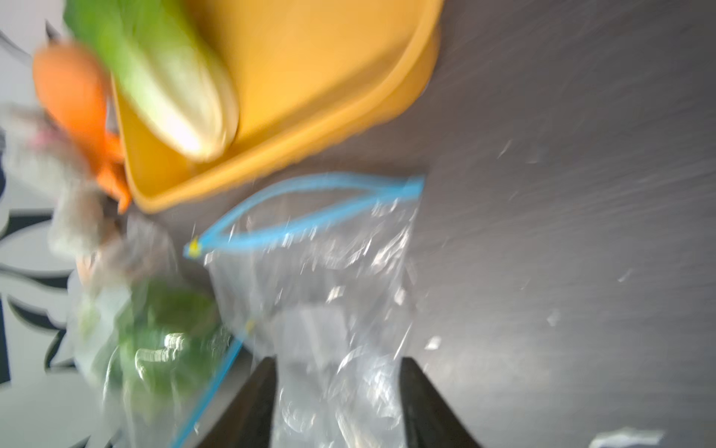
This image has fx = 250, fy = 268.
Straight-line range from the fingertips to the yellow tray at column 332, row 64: 217 mm.
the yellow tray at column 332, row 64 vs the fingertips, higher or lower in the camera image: Higher.
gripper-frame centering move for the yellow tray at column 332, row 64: 13 mm to the left and 108 mm up.
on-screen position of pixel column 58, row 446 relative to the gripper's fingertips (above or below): Below.
